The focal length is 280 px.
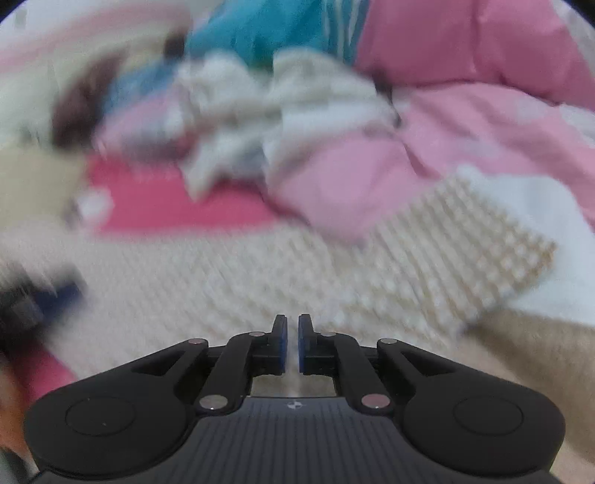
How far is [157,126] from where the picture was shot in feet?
1.28

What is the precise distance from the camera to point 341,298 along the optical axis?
17.6cm

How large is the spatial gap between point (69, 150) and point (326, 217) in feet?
2.63

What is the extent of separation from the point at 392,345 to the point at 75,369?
0.694 feet

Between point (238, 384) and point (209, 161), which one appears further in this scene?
point (209, 161)

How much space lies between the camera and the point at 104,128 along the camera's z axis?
54.6 centimetres

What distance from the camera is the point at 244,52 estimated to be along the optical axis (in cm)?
37.1

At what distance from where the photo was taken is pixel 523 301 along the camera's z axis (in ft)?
0.39

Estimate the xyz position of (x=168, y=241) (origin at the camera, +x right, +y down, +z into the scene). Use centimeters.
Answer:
(-12.7, -1.4, 25.5)

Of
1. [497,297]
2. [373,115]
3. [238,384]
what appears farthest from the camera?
[373,115]

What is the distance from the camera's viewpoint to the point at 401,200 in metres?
0.20

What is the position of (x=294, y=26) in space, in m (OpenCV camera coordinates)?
(-0.003, -0.348, 0.315)

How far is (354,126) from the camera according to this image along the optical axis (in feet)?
0.86

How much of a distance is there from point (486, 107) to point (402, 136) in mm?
115

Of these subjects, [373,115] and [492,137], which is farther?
[373,115]

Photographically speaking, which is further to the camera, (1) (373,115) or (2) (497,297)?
(1) (373,115)

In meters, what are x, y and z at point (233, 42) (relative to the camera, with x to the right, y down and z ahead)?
(-0.110, -0.370, 0.369)

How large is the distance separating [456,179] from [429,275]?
0.08 meters

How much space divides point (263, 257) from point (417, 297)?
11.8cm

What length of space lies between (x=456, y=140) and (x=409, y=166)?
70mm

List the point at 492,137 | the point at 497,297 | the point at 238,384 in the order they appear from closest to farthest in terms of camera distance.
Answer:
the point at 238,384 < the point at 497,297 < the point at 492,137

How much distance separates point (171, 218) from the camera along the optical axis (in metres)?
0.30

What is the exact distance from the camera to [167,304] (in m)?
0.19
